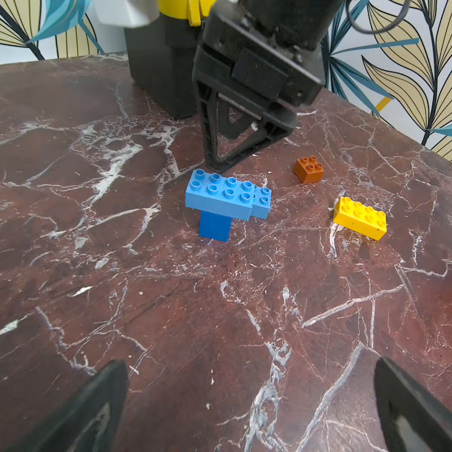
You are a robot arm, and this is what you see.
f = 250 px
open gripper how much for the orange brick @ x=308, y=170? Give it in inches.
The orange brick @ x=308, y=170 measures 1.5 inches across.

open gripper how much for the yellow brick @ x=361, y=217? Give it in inches.
The yellow brick @ x=361, y=217 measures 1.4 inches across.

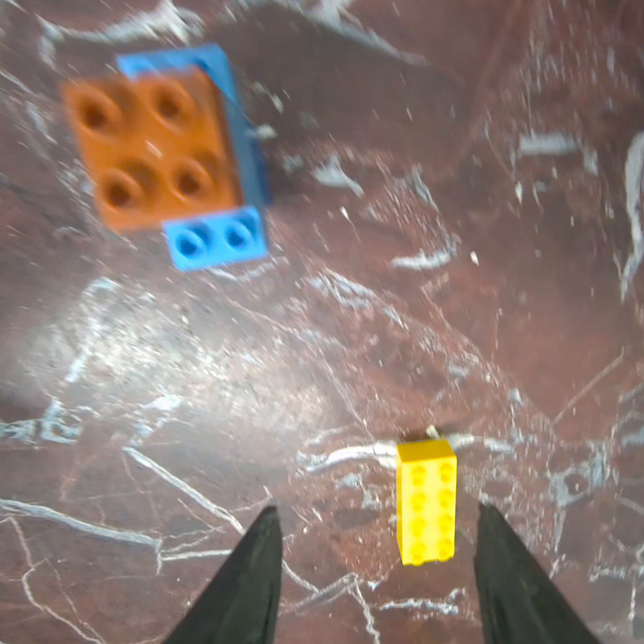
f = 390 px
open gripper how much for the long yellow brick @ x=426, y=504? Give it in inches.
The long yellow brick @ x=426, y=504 measures 1.4 inches across.

